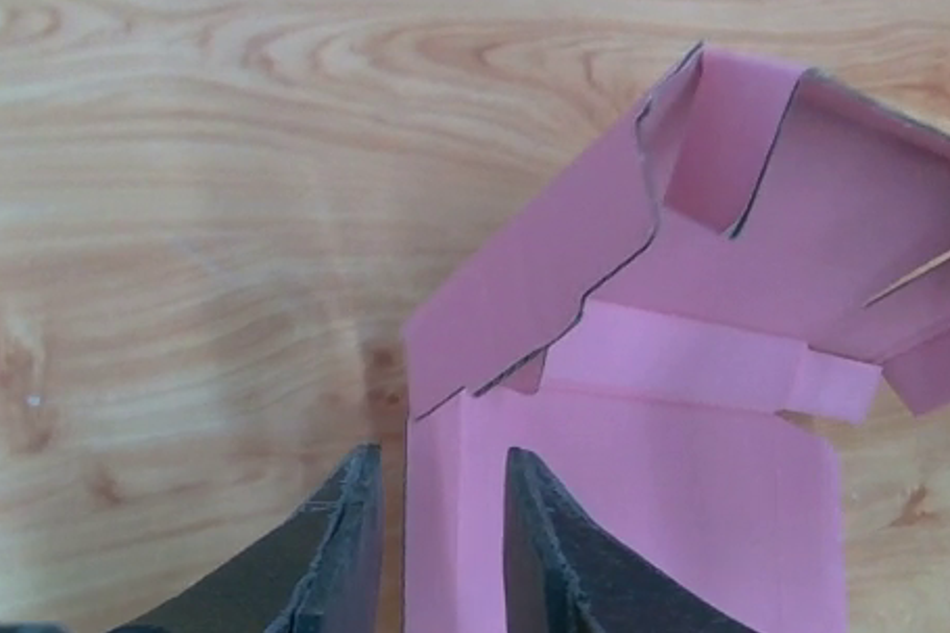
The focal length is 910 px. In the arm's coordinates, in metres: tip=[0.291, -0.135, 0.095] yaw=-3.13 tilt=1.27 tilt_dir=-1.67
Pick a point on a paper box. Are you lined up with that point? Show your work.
Paper box: pixel (767, 258)
Where the gripper would land if lowered straight down: (316, 543)
Offset right in the picture ≈ 0.096 m
Offset up in the picture ≈ 0.069 m
Picture right, in the arm's axes = (cos(yaw), sin(yaw)) = (cos(-3.13), sin(-3.13)) = (-1.000, -0.012)
Picture up, in the arm's axes = (-sin(yaw), cos(yaw)) = (0.012, -1.000)
Move = offset right * picture right + offset up * picture up = 0.096 * (-1.000, -0.012) + 0.069 * (0.012, -1.000) = (-0.095, -0.070) m
Target = tip + move = (0.291, -0.135) + (-0.095, -0.070) = (0.196, -0.205) m
Length of the move = sqrt((-0.095)^2 + (-0.070)^2) = 0.118 m
Lined up (within 0.02 m)? 0.118 >= 0.02, so no
